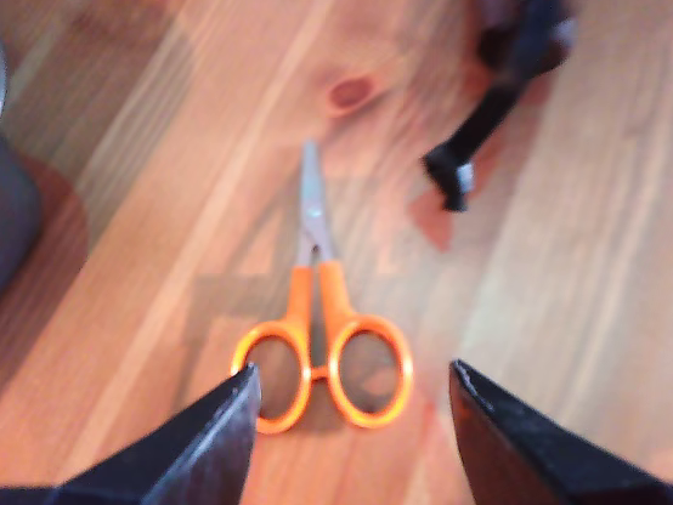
Query: Do you have the scissors in sight?
Result: yep
